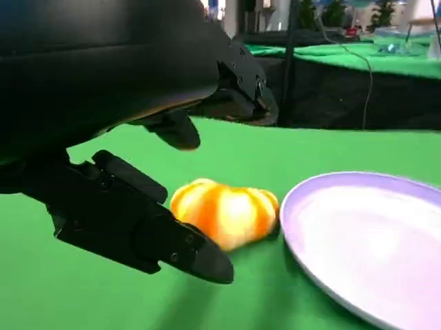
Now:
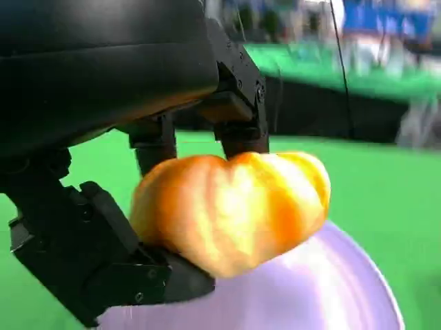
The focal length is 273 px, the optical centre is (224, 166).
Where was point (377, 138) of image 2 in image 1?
out of view
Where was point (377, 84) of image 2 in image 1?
out of view
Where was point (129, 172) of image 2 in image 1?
[258, 156]
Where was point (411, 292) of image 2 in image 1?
out of view
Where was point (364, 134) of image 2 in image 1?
out of view
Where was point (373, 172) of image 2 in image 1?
out of view
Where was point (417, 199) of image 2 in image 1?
out of view
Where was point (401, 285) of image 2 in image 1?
out of view
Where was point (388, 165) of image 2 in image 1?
out of view
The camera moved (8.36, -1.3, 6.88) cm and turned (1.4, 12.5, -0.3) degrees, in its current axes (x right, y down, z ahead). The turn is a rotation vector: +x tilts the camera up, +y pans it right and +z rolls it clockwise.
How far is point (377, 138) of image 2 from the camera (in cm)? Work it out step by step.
In image 1: out of view, so can't triangulate
Estimated depth ≈ 85.8 cm
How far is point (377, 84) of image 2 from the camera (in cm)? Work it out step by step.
In image 1: out of view, so can't triangulate
Estimated depth ≈ 80.7 cm
